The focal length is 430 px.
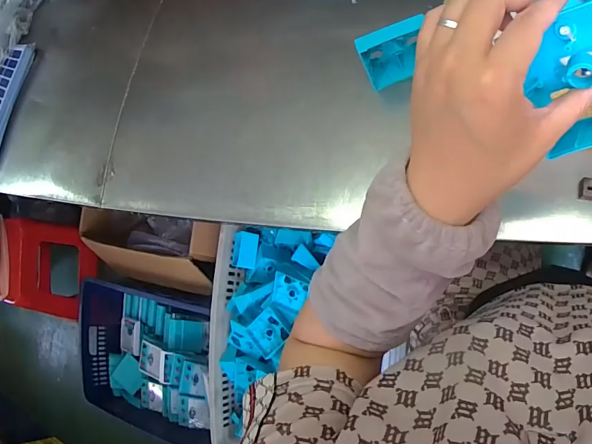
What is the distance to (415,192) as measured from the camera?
0.801 ft

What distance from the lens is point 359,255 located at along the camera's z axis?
11.25 inches

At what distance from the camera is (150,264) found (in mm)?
1354

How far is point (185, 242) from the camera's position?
1.167 metres

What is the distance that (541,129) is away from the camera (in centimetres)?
20.1

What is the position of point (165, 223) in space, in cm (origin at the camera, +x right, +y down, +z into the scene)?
(-39.2, 0.9, 122.4)

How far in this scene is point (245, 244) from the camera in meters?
1.011

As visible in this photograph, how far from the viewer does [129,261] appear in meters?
1.380

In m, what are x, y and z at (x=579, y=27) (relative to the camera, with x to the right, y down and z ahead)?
(0.154, -0.114, 0.188)

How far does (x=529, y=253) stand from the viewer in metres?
0.607

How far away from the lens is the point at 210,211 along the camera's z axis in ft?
1.876

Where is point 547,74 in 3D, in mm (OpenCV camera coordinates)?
(153, -95, 225)
